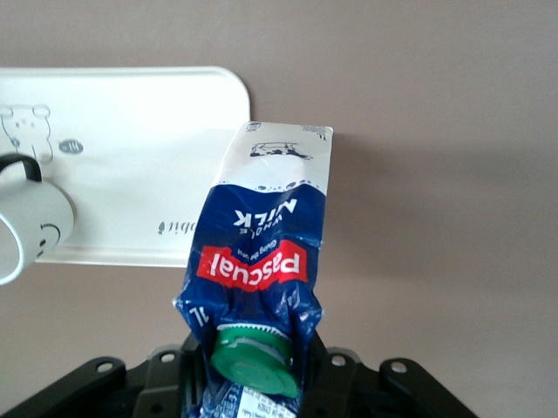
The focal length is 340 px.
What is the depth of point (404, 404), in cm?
9.5
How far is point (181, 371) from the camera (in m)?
0.110
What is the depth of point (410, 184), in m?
0.354
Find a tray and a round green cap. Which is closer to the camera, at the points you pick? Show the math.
Tray: at (132, 141), depth ≈ 35.8 cm
Round green cap: at (253, 357), depth ≈ 12.4 cm
Comparison: 12.4 < 35.8
Answer: round green cap
